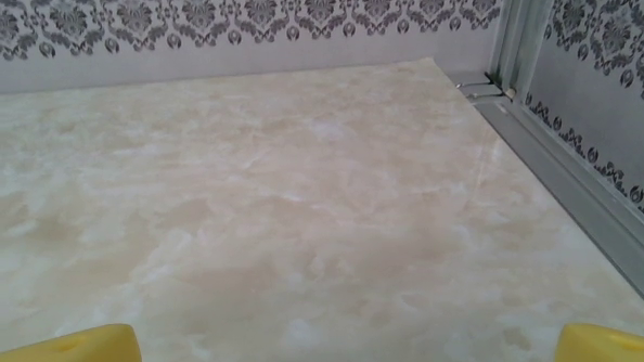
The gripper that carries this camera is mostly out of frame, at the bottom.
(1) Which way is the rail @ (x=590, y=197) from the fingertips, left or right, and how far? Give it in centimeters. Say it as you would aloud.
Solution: twenty-two centimetres right
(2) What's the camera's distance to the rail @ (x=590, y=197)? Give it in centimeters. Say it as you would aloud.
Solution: thirty-eight centimetres
